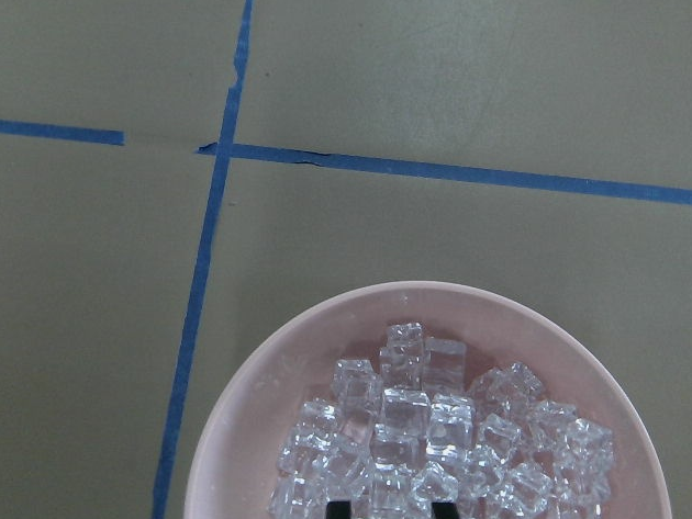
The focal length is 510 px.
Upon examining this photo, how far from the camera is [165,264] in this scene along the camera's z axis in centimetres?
33.9

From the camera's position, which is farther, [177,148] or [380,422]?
[177,148]

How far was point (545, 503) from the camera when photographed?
0.251m

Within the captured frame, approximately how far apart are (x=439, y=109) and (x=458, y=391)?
187mm

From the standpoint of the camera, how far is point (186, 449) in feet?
1.042

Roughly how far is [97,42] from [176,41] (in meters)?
0.059

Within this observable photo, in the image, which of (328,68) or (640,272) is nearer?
(640,272)

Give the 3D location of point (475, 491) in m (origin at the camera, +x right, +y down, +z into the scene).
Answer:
(0.065, 0.116, 0.254)

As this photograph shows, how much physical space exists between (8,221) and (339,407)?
0.264 meters

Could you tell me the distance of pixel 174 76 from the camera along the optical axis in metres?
0.362

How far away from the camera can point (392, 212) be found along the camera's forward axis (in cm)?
33.6

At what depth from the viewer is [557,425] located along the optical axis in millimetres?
250

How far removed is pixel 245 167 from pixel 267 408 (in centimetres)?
16.6

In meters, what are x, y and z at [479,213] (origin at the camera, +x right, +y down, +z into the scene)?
(0.087, -0.030, 0.332)

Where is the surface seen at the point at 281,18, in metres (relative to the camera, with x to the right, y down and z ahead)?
(-0.046, -0.174, 0.364)

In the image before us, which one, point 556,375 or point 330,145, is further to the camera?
point 330,145

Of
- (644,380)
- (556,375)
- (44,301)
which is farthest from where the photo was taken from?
(44,301)

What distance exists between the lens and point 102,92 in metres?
0.363

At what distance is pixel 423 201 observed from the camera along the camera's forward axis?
1.101 ft

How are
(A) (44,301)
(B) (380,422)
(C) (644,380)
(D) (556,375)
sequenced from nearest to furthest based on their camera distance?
(D) (556,375), (B) (380,422), (C) (644,380), (A) (44,301)

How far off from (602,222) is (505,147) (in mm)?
78

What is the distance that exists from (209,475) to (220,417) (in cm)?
2.8

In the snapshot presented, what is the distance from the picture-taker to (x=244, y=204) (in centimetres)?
34.2
